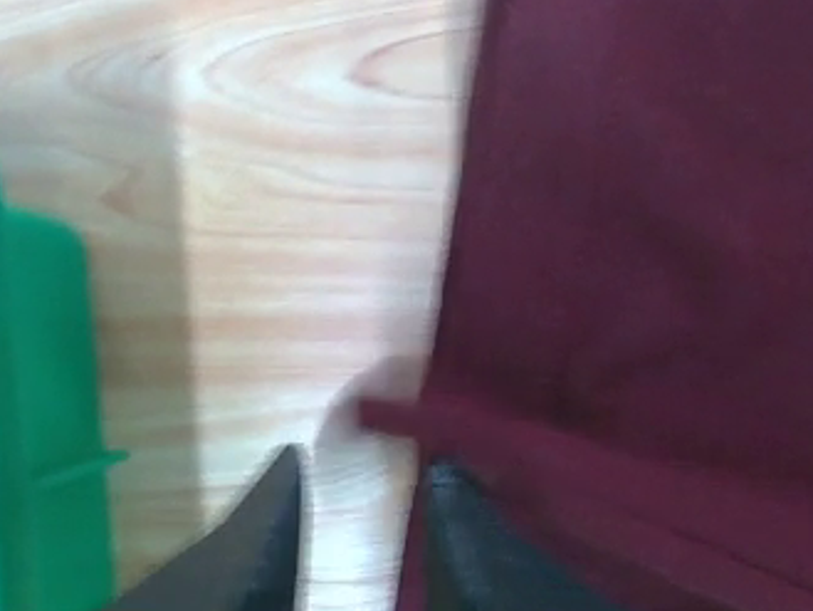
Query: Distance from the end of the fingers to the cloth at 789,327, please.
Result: about 81 millimeters
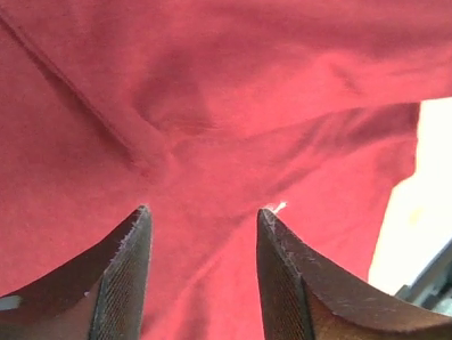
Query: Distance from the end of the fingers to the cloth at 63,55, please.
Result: about 73 millimeters
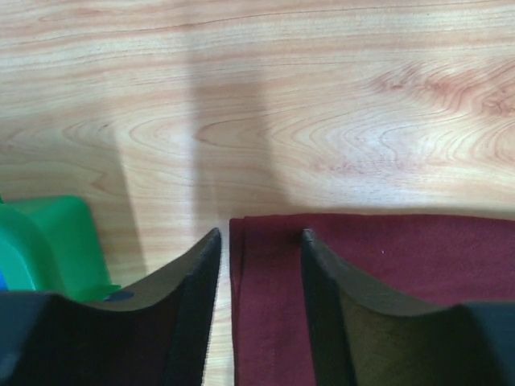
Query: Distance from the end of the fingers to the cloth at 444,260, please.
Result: about 99 millimeters
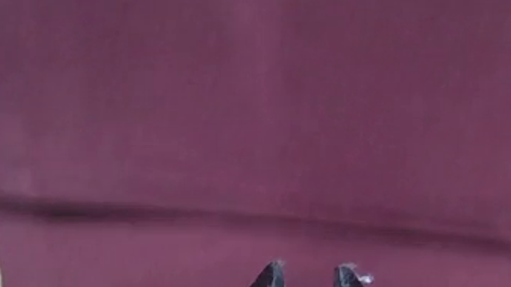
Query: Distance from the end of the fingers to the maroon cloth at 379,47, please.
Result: about 87 millimeters
